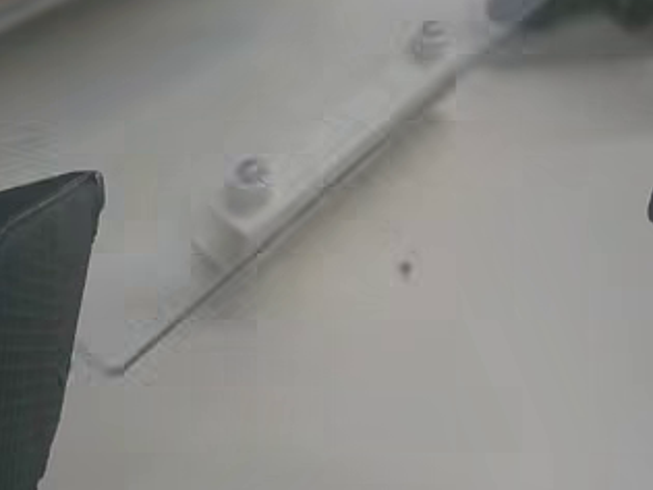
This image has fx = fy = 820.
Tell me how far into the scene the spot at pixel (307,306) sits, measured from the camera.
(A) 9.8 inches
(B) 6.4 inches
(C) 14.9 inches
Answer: A
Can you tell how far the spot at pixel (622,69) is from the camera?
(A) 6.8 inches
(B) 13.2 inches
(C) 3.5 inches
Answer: B
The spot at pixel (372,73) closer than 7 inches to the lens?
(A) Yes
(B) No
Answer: B
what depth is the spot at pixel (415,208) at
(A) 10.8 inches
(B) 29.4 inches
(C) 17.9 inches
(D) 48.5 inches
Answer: A
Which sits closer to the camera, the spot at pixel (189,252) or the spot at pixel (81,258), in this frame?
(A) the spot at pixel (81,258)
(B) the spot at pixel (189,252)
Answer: A
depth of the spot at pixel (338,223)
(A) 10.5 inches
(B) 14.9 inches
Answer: A
